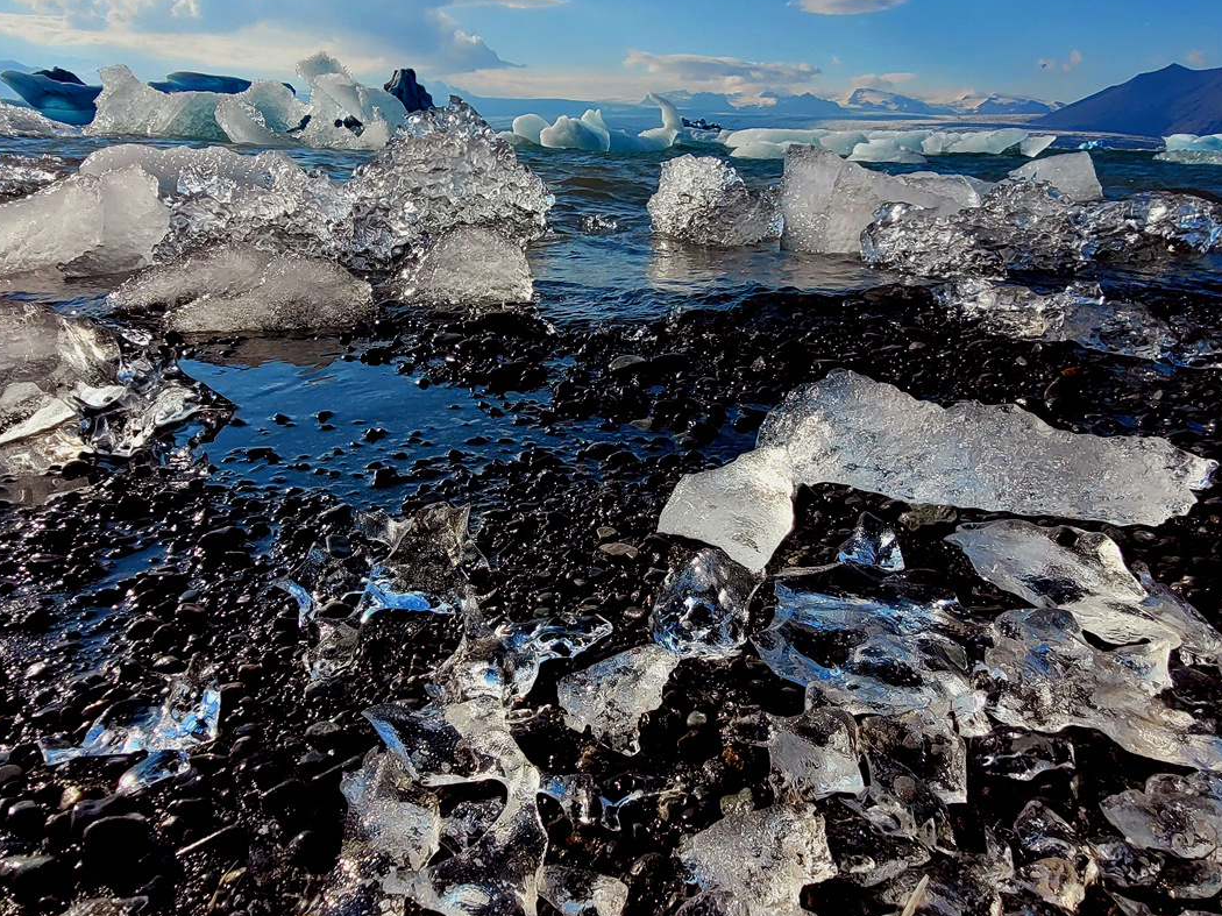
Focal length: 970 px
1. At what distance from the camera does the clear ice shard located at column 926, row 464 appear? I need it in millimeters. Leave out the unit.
829
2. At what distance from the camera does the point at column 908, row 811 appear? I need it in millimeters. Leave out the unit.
514
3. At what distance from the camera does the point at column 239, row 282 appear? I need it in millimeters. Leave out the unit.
1220
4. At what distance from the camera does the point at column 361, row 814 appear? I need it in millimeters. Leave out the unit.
505
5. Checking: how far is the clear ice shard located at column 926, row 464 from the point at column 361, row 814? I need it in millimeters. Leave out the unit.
539
